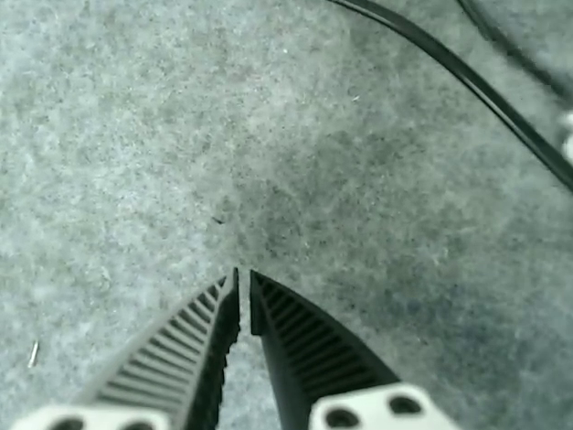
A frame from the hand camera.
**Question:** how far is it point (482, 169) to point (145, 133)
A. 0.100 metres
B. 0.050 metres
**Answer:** A.

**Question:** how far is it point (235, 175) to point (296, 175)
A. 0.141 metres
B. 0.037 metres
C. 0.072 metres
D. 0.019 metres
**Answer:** D.

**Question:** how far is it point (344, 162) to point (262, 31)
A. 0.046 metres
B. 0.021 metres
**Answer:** A.

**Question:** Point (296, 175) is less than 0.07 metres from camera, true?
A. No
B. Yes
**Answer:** A.

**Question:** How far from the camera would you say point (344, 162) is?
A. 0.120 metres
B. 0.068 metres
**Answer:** A.

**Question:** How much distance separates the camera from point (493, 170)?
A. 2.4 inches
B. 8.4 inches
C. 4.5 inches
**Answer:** C.

